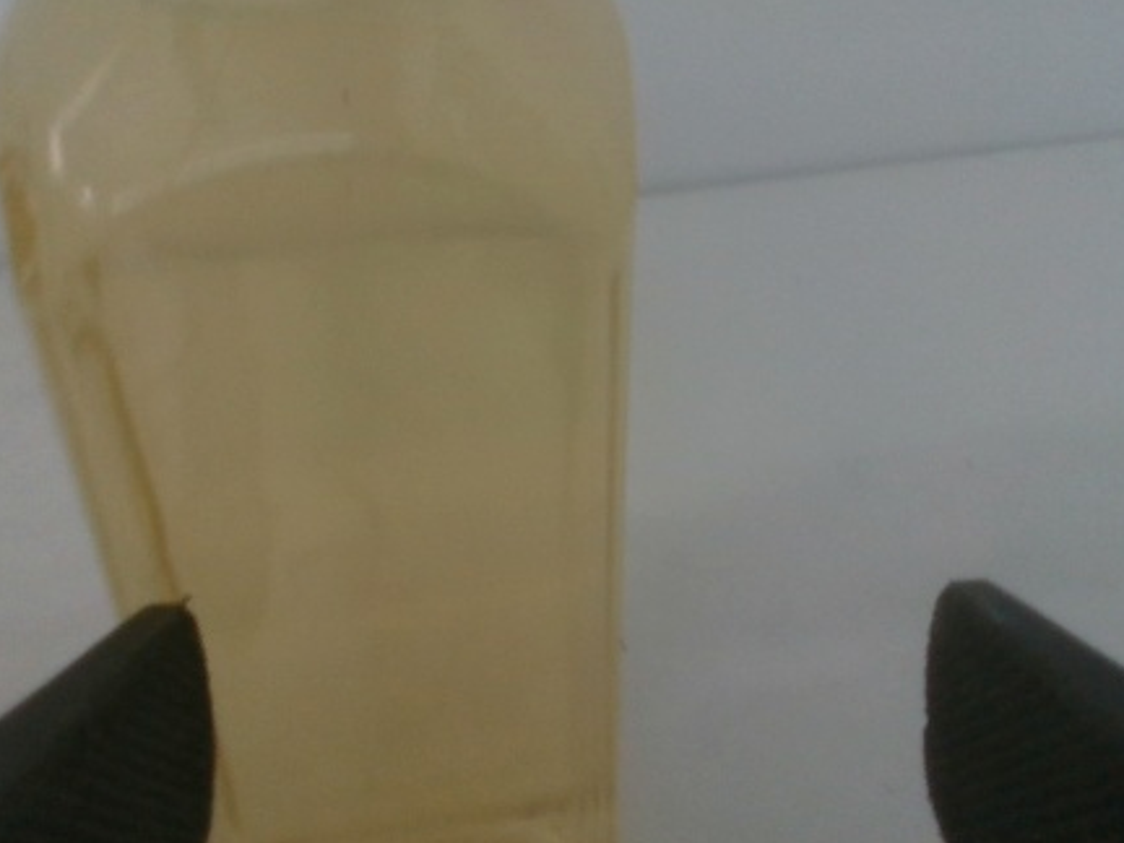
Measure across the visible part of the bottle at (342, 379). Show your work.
Actual size ≈ 14.7 cm
Opposite edges: (48, 379), (623, 379)
Size in pixels = 623 − 48 = 575 px
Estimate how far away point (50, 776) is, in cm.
8.5
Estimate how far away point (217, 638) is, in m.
0.232
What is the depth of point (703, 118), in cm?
37.2
